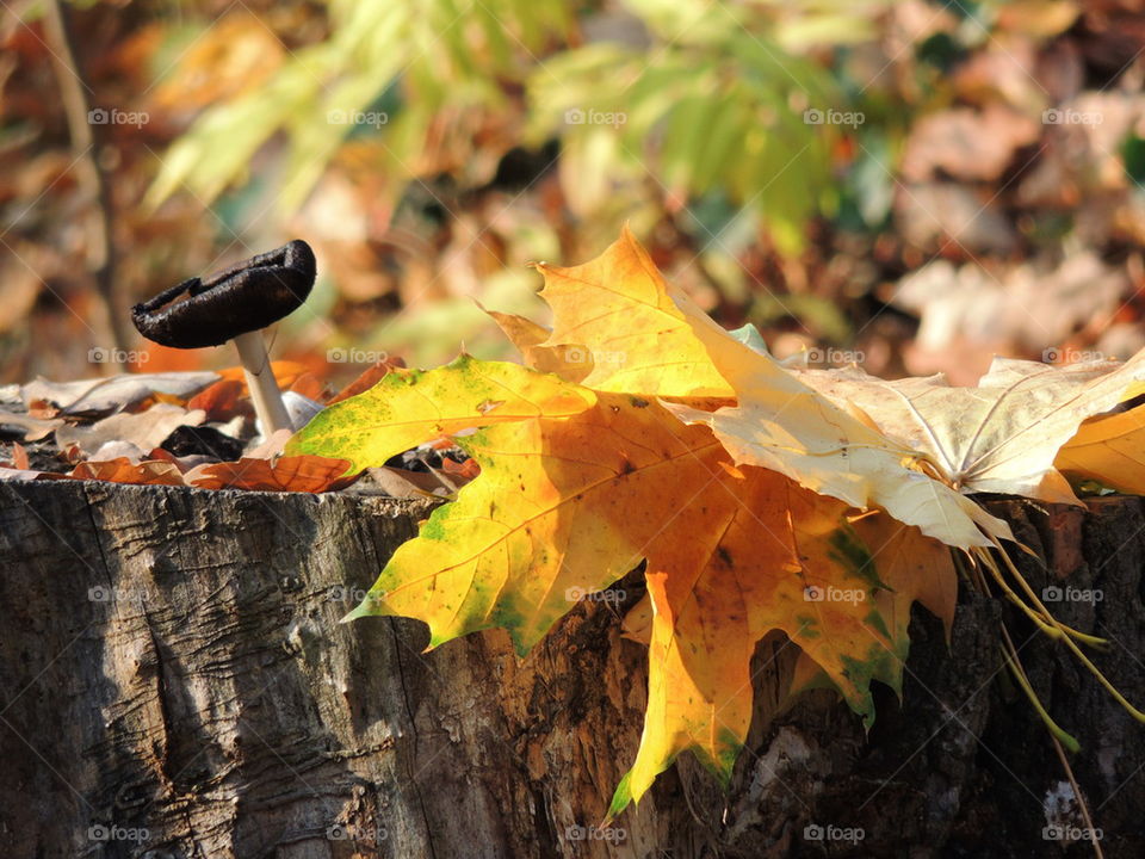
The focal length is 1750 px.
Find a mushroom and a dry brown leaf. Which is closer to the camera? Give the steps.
Mushroom: pixel (236, 317), depth ≈ 46.4 cm
Dry brown leaf: pixel (113, 391), depth ≈ 53.3 cm
Depths: 46.4 < 53.3
Closer to the camera: mushroom
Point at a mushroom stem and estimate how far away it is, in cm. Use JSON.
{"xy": [262, 383], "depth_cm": 48.2}
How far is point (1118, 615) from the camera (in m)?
0.458
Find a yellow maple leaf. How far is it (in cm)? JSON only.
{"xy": [692, 570], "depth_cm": 42.3}
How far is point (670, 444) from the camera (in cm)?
42.6
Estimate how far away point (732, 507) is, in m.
0.426
